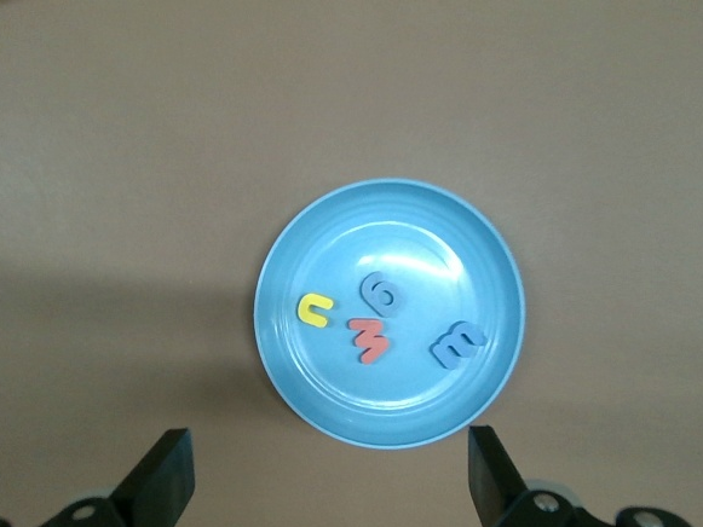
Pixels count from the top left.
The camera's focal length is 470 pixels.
Not the pixel distance, the real one: how far is the blue plate at (480, 262) from the surface at (241, 459)?
=> 23.9 cm
Tell me the distance from the viewpoint to the surface at (577, 135).
=> 36.8 cm
Give me the depth of the surface at (514, 397).
=> 36.7 cm
